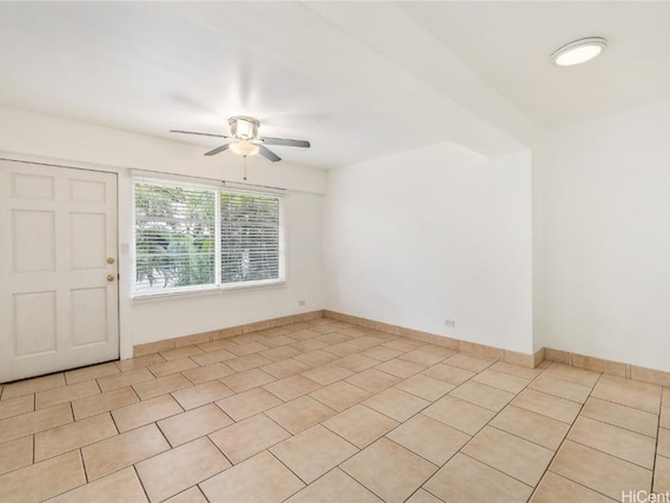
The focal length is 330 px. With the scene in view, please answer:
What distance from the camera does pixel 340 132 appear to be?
12.0 ft

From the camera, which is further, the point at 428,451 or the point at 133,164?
the point at 133,164

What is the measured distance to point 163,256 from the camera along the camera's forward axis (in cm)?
407

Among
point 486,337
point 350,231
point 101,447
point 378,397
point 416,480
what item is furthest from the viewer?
point 350,231

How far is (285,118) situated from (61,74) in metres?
1.73

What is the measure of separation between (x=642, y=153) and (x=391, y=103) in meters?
2.54

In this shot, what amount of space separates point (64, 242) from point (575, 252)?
5.32 m

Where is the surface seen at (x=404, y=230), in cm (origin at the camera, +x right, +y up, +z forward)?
(97, 30, 452)

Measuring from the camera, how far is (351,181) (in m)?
5.24

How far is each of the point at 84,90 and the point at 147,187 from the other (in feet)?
4.54

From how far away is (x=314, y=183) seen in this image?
5484 millimetres

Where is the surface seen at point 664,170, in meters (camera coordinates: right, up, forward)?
(2.95, 0.73, 2.85)

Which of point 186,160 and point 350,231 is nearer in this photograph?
point 186,160

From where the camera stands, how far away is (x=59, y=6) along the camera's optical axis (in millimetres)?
1775

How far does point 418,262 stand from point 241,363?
252 centimetres

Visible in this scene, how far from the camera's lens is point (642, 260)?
2974 mm

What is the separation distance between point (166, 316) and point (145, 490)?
2605mm

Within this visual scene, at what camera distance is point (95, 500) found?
169cm

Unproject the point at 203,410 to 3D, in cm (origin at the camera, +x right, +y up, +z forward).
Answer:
(-103, -125, 259)

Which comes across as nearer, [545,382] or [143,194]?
[545,382]

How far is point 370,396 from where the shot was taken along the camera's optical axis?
2.79 metres

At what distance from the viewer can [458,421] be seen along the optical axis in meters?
2.38

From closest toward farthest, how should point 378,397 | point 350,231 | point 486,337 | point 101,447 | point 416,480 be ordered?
point 416,480 → point 101,447 → point 378,397 → point 486,337 → point 350,231
